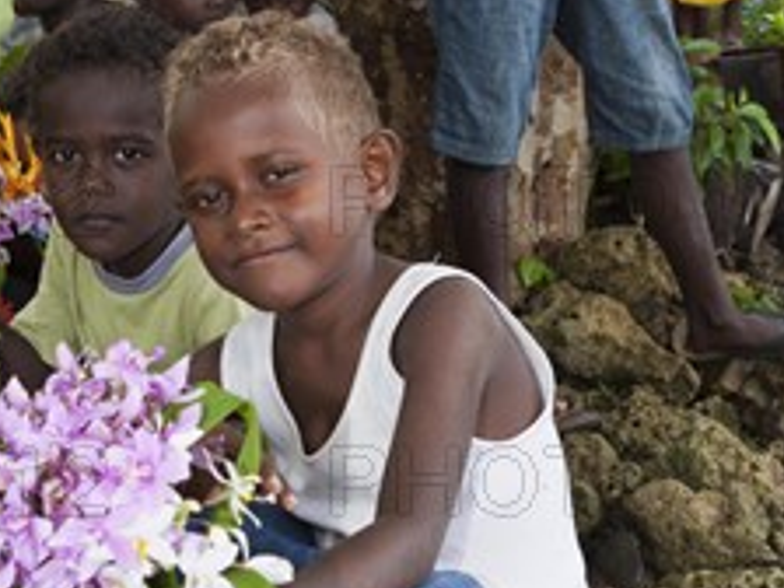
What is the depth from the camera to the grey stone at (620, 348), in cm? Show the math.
Opposite edges: (523, 321), (694, 373)
Actual size across the line of sight ≈ 35.8 cm
Size in pixels = sqrt((694 - 523)^2 + (373 - 321)^2) = 179 px
Focal length ≈ 1730 px
Depth = focal length * actual size / size in pixels = 1730 * 35.8 / 179 = 346.0 cm
